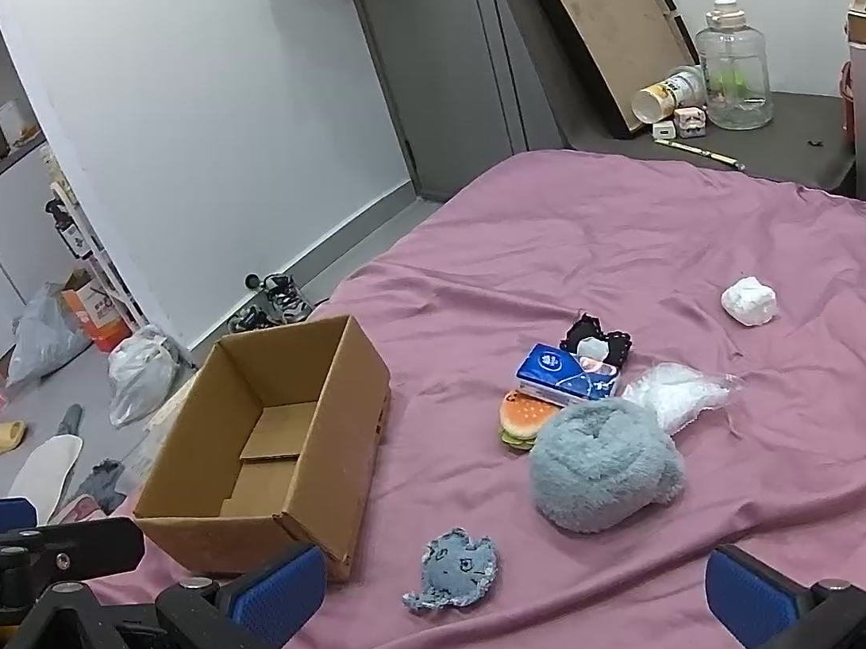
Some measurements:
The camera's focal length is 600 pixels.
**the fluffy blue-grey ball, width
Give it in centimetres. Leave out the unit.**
9.1

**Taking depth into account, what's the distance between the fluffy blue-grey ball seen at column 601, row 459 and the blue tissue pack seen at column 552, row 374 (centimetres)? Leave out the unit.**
11.2

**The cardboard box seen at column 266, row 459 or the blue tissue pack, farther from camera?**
cardboard box

